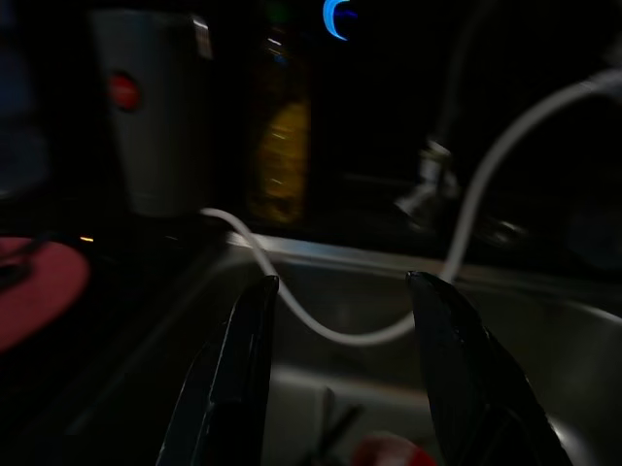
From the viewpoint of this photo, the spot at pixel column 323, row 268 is 48.4 centimeters away.
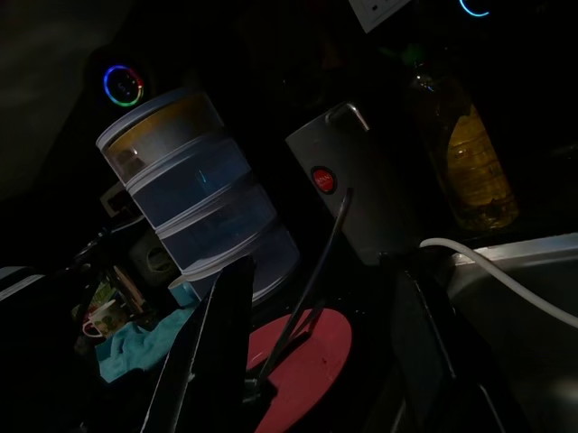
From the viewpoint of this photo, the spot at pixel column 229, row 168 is 66.1 centimeters away.
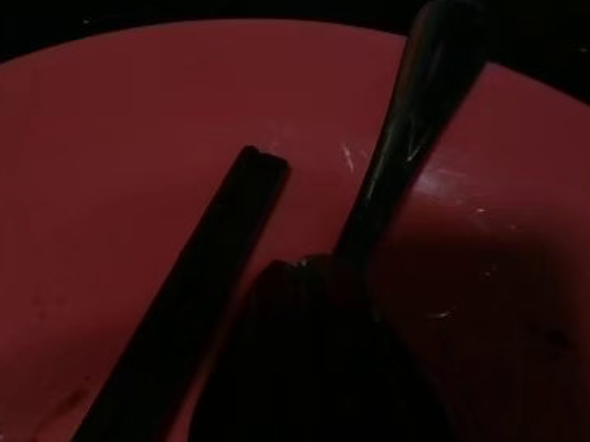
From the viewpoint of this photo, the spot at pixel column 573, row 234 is 11.1 centimeters away.
